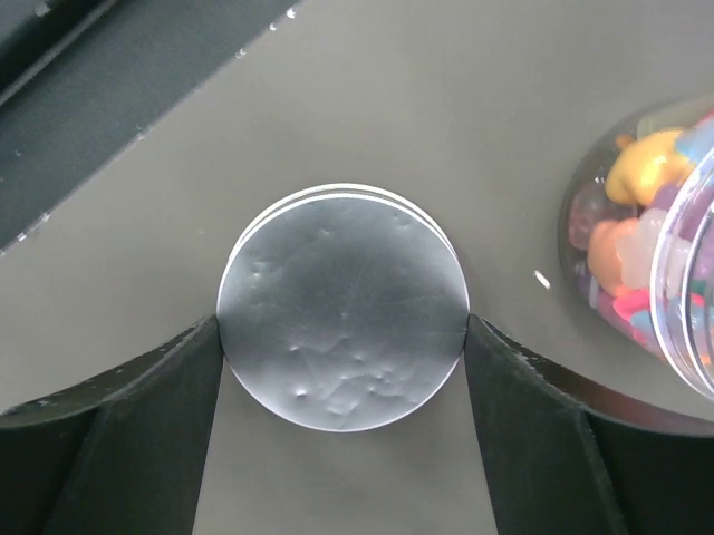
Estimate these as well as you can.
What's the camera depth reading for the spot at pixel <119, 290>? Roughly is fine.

148 millimetres

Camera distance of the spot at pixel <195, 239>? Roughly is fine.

145 millimetres

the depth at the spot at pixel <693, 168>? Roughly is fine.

103 millimetres

